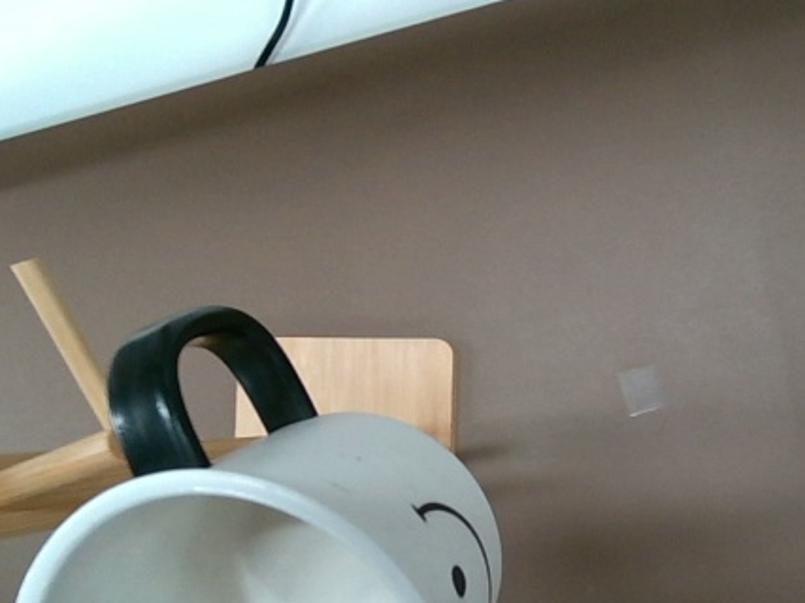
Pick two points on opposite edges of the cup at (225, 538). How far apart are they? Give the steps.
Real span ~ 10.2 cm
Edge pixels: (22, 584), (473, 482)
Span in the image = sqrt((473 - 22)**2 + (584 - 482)**2) = 462 px
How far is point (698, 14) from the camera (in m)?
0.479
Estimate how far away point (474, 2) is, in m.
0.508
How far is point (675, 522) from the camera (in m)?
0.472
